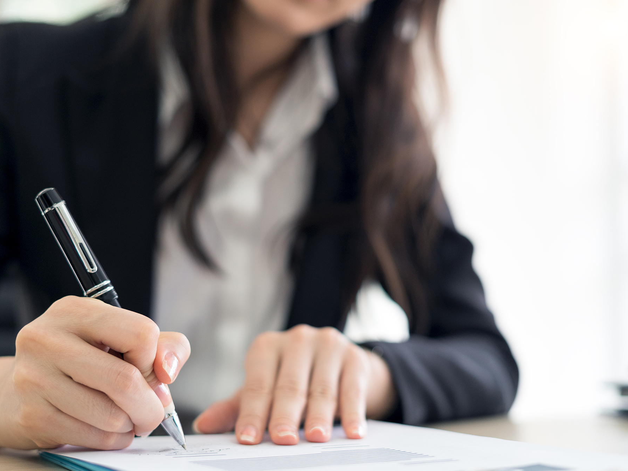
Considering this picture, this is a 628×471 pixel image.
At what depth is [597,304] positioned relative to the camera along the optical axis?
120 inches

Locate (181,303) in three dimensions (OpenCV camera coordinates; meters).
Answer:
(-0.17, 0.09, 0.85)

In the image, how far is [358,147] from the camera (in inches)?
36.8

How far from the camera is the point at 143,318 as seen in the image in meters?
0.35

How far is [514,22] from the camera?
3086 mm

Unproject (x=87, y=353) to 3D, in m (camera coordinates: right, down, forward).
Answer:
(-0.12, 0.06, 0.35)

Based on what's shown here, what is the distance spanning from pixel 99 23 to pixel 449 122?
528 millimetres

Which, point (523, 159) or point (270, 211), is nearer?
point (270, 211)

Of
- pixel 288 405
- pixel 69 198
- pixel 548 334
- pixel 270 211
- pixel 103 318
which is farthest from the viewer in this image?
pixel 548 334

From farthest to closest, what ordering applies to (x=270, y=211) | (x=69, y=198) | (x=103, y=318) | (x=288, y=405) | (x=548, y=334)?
(x=548, y=334)
(x=270, y=211)
(x=69, y=198)
(x=288, y=405)
(x=103, y=318)

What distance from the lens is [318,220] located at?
0.87m

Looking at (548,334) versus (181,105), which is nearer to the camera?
(181,105)

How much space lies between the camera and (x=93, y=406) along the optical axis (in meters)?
0.37

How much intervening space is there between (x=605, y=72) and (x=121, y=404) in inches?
127

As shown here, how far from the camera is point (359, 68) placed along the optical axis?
1.00m

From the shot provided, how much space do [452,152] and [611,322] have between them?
3.52ft

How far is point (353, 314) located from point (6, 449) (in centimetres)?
54

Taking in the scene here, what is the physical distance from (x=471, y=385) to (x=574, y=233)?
2.66 m

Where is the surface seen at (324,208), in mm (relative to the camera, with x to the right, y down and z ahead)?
(14, -37, 876)

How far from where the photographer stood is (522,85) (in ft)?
10.1

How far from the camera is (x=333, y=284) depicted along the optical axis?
860mm

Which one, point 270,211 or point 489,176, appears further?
point 489,176

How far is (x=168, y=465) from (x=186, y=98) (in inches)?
22.7
